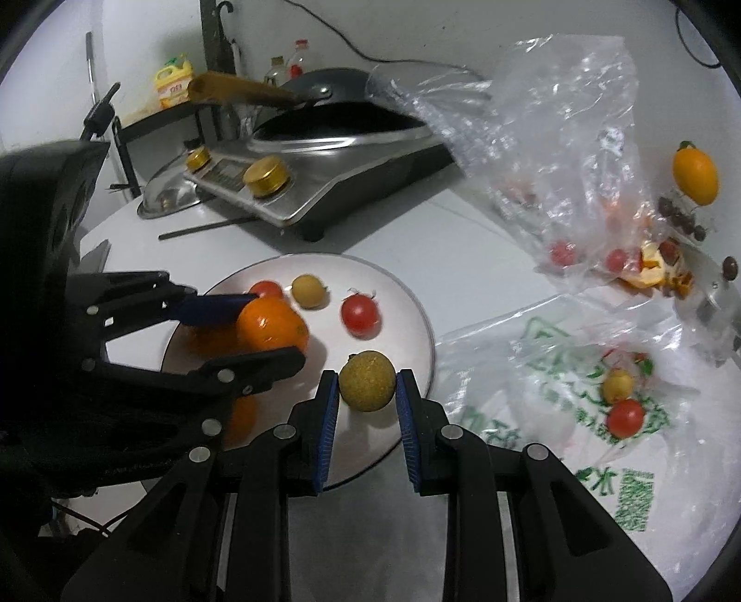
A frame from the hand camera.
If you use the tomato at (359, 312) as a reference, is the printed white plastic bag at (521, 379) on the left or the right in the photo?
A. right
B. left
A
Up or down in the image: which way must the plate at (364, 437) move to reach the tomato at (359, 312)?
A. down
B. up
B
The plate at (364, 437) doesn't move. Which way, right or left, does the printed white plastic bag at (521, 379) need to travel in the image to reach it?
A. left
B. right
A
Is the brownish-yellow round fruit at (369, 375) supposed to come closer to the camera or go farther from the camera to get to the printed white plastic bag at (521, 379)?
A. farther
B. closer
A
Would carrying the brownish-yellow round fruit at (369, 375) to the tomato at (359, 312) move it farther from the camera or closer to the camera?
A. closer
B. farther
B
